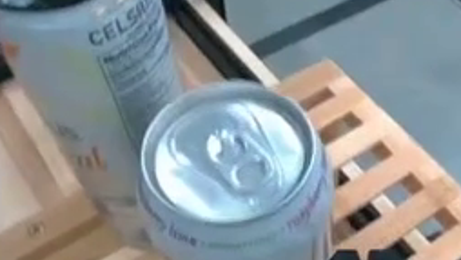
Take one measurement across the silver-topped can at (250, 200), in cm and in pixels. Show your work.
True size ≈ 5.9 cm
Edges: (163, 254), (325, 156)
Size in pixels = √((325 - 163)² + (254 - 156)²) = 189 px
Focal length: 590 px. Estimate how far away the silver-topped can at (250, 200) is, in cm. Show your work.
Distance from the camera = focal length · true size / size in pixels = 590 · 5.9 / 189 = 18.4 cm
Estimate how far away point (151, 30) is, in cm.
19.9
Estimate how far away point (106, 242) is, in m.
0.30
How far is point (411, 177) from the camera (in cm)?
32.8
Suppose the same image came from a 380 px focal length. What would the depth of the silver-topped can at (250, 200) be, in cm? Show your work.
Distance from the camera = focal length · true size / size in pixels = 380 · 5.9 / 189 = 11.9 cm
